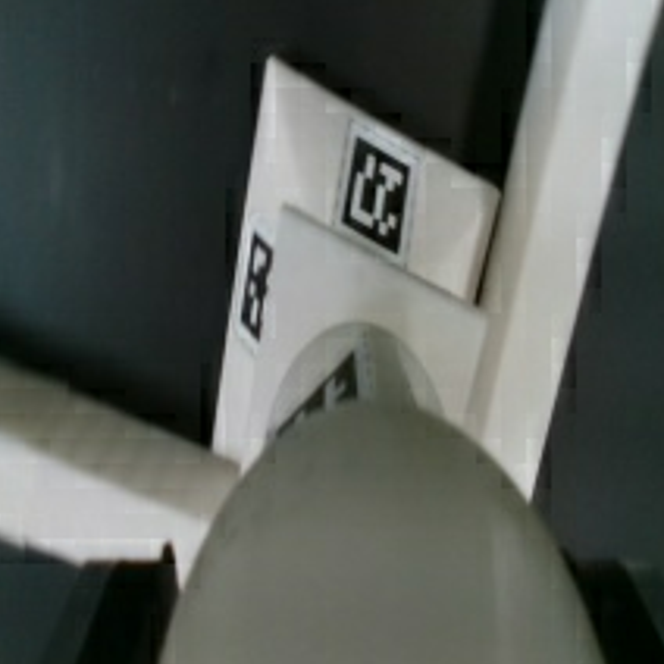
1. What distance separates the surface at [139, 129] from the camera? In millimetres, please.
Somewhere near 181 mm.
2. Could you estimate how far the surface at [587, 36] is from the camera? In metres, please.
About 0.144 m.
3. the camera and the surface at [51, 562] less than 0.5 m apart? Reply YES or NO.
YES
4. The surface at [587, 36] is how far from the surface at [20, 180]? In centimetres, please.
19.4 cm or so.
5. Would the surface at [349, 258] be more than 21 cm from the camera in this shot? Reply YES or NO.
NO
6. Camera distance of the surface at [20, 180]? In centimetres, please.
I'd estimate 18.4 cm.
